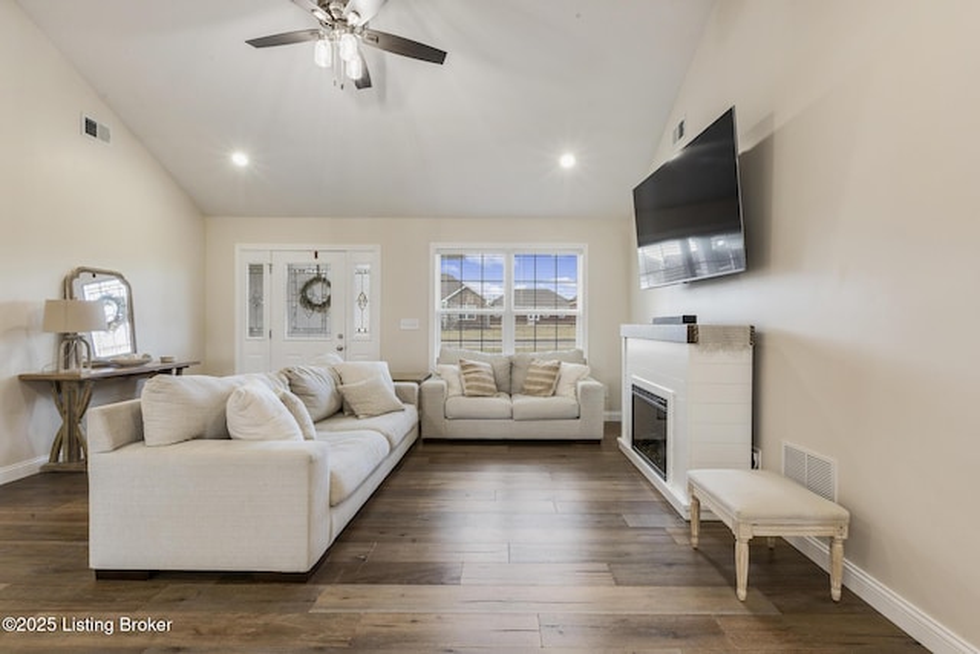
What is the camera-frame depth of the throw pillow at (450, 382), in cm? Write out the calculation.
Edge pixels: (444, 364), (450, 397)
Physical size parallel to the image plane ≈ 35.3 cm
Size in the image = √((450 − 444)² + (397 − 364)²) = 34 px
Focal length ≈ 470 px
Distance = focal length × physical size ÷ size in the image = 470 × 35.3 ÷ 34 = 488.0 cm
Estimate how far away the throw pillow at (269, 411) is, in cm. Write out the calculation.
Edge pixels: (226, 427), (300, 427)
Physical size parallel to the image plane ≈ 36.1 cm
Size in the image = 300 − 226 = 74 px
Distance = focal length × physical size ÷ size in the image = 470 × 36.1 ÷ 74 = 229.3 cm
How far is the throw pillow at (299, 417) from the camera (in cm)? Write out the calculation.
Edge pixels: (284, 389), (314, 439)
Physical size parallel to the image plane ≈ 33.4 cm
Size in the image = √((314 − 284)² + (439 − 389)²) = 58 px
Distance = focal length × physical size ÷ size in the image = 470 × 33.4 ÷ 58 = 270.7 cm
